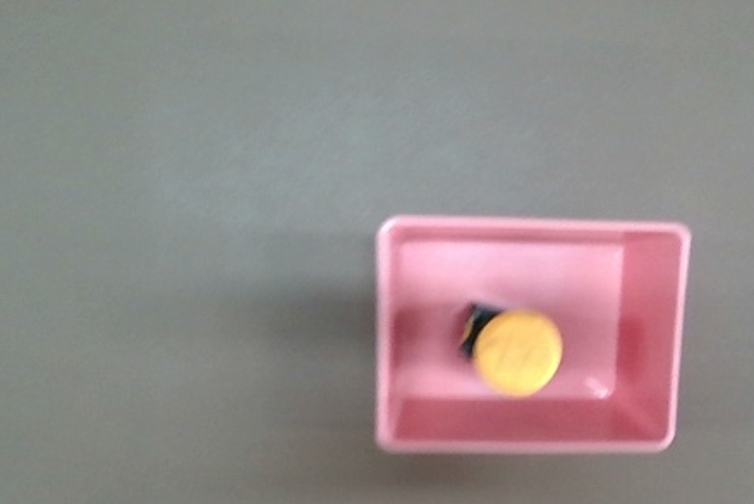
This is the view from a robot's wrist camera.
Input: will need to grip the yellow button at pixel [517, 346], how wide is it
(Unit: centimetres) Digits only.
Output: 4.0
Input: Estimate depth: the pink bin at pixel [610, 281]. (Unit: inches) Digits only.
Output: 15.0
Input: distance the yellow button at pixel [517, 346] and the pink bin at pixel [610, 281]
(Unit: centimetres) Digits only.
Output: 10.7
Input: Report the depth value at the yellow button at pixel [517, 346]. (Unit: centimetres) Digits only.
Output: 30.1
